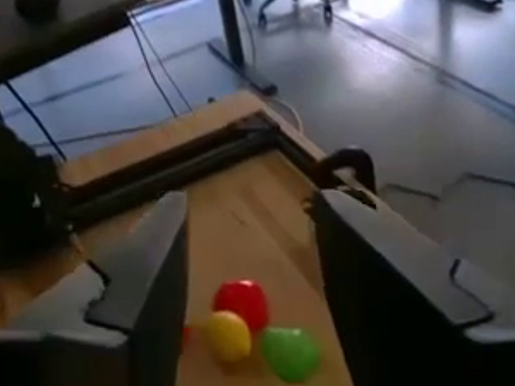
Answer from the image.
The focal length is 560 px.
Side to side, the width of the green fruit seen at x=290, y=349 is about 52mm.
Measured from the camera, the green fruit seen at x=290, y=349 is 507mm away.
